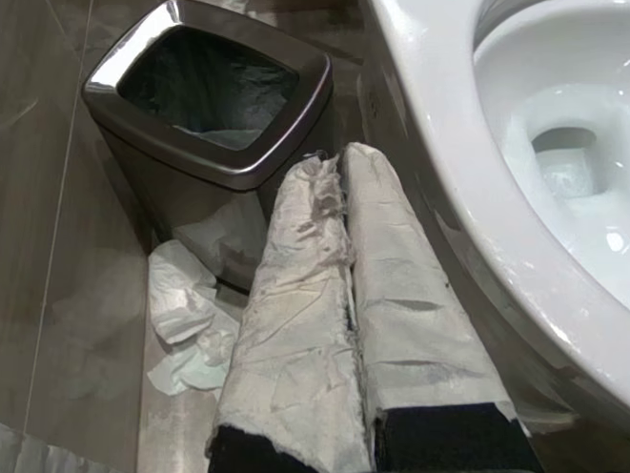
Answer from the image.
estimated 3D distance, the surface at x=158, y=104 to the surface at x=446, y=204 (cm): 42.7
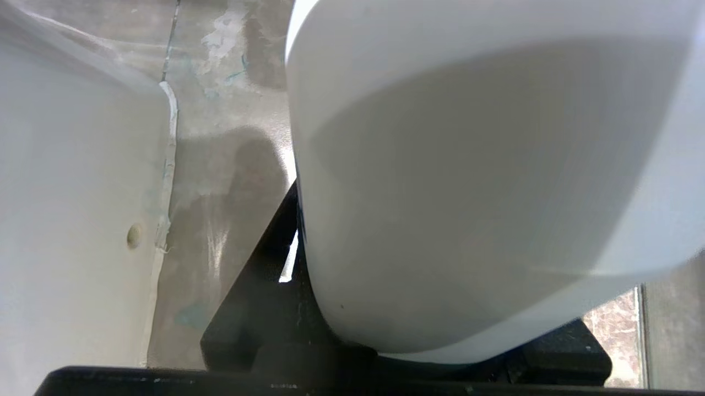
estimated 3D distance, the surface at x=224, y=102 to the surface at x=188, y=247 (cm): 12.9
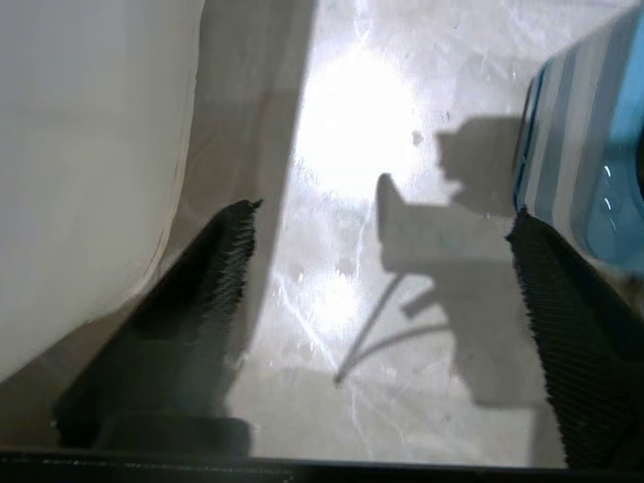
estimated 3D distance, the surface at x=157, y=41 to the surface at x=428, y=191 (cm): 22.3
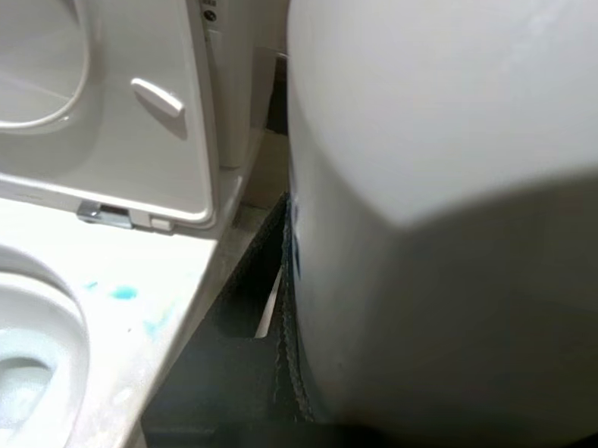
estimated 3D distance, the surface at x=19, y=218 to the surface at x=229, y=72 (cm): 28.6
